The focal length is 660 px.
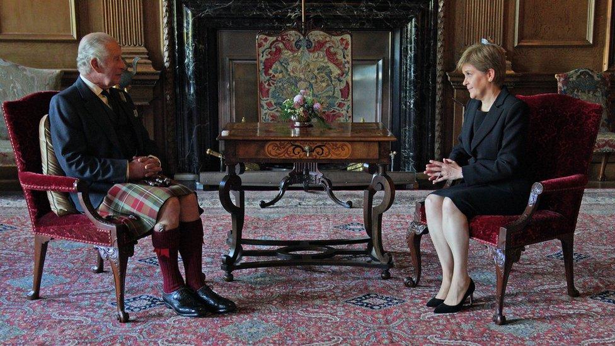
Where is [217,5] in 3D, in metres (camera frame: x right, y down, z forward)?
(-0.82, -1.53, 6.02)

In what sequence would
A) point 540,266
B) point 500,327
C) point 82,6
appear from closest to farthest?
1. point 500,327
2. point 540,266
3. point 82,6

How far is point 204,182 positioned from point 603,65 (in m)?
4.01

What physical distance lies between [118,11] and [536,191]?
4.45 metres

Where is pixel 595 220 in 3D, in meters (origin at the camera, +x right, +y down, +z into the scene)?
(2.00, 0.33, 4.59)

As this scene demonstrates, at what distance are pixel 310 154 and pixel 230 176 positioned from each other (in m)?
0.45

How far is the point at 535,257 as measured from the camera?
3740 mm

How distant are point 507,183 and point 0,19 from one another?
4.94 meters

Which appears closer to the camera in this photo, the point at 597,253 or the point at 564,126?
the point at 564,126

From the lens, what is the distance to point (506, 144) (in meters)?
2.94

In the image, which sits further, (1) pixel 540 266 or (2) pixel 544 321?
(1) pixel 540 266

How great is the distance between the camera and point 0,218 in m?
4.72

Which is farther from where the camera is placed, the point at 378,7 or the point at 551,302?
the point at 378,7

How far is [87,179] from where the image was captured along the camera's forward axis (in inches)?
114

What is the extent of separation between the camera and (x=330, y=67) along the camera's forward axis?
16.1 ft

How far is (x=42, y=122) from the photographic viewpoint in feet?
9.78

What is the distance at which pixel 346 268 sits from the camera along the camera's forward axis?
3.57 m

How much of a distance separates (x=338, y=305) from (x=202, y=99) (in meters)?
3.63

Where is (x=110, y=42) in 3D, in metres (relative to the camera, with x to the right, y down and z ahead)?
(-0.89, -0.59, 2.98)

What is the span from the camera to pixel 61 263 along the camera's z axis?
3652 millimetres

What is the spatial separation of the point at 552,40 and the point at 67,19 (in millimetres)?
4558

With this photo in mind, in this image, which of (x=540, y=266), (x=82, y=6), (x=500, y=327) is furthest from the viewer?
(x=82, y=6)

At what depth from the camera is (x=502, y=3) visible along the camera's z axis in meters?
6.20
